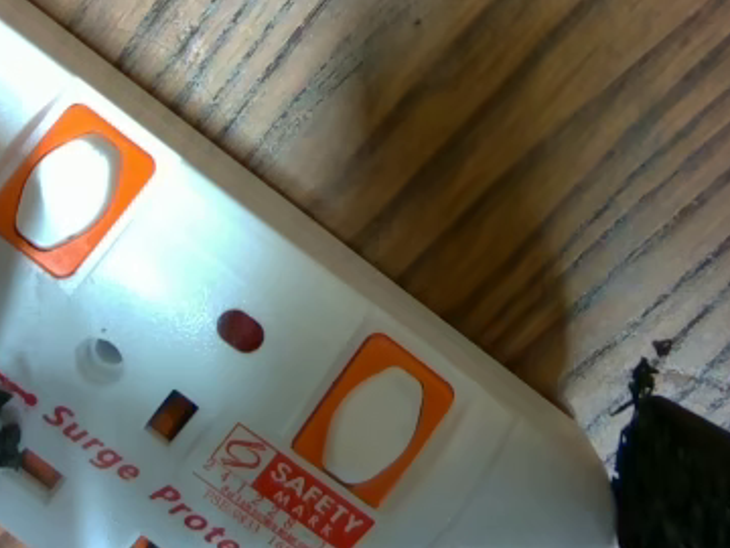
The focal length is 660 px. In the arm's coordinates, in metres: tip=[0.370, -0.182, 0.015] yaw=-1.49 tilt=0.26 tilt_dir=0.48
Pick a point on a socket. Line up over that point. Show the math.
Socket: at (276, 337)
Where the gripper would land: (307, 433)
Offset right in the image ≈ -0.005 m
Offset up in the image ≈ 0.013 m
Image right, in the arm's axes = (cos(yaw), sin(yaw)) = (cos(-1.49), sin(-1.49)) = (0.081, -0.997)
Image up, in the arm's axes = (-sin(yaw), cos(yaw)) = (0.997, 0.081)
Move = offset right × image right + offset up × image up = -0.005 × (0.081, -0.997) + 0.013 × (0.997, 0.081) = (0.013, 0.006) m
Target = tip + move = (0.370, -0.182) + (0.013, 0.006) = (0.383, -0.176) m
Distance to move = √(0.013² + 0.006²) = 0.014 m
Lined up before the move (within 0.02 m)? 0.014 < 0.02, so yes
